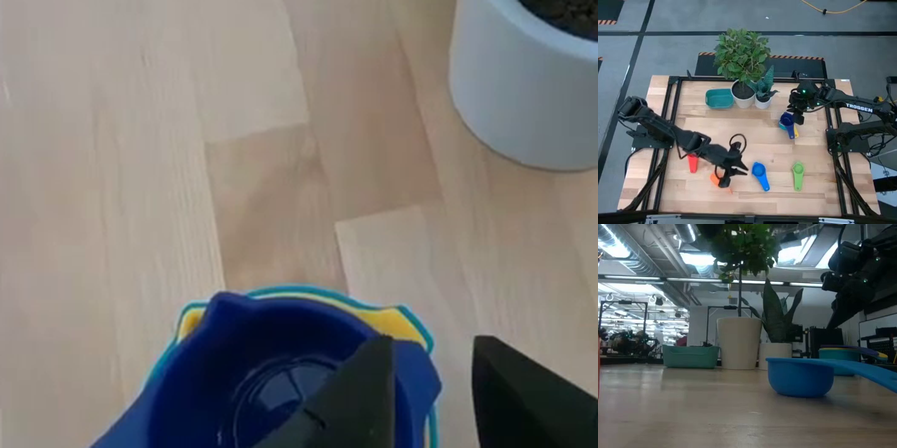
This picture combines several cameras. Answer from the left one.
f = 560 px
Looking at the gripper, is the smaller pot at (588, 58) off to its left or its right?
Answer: right
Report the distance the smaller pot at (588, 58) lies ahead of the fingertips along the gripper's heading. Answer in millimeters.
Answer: 85 mm
